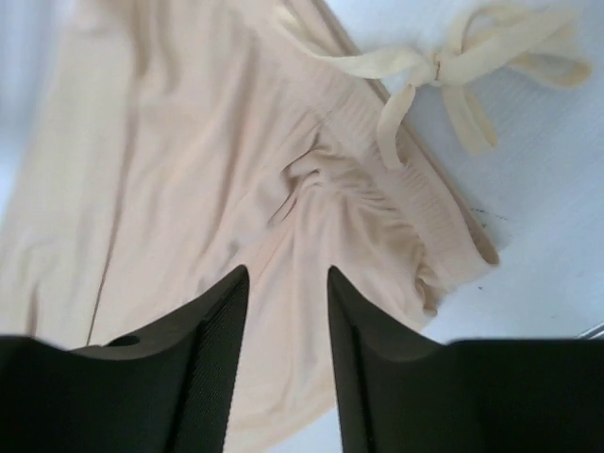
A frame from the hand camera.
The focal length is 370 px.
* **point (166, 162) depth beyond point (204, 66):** 3.9 centimeters.
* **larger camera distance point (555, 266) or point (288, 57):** Point (555, 266).
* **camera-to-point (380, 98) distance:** 20.4 centimeters.
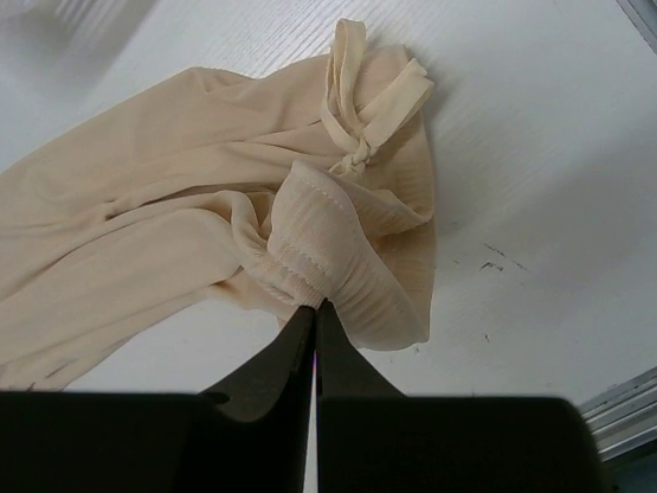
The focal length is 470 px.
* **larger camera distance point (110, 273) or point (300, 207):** Point (110, 273).
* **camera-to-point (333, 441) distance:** 3.1 centimeters.
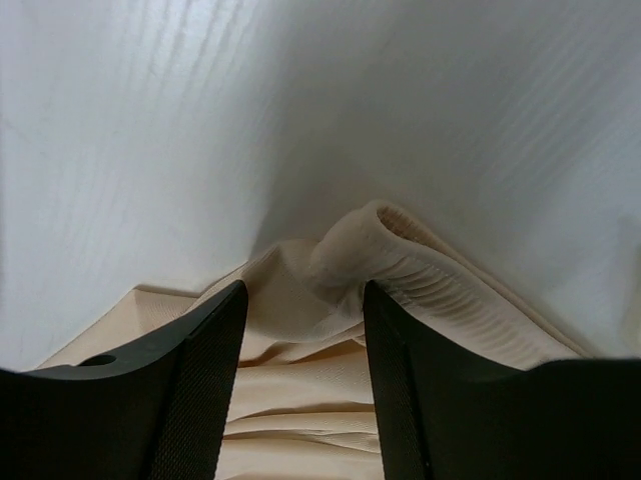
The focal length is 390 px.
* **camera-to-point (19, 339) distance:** 20.5 centimeters.
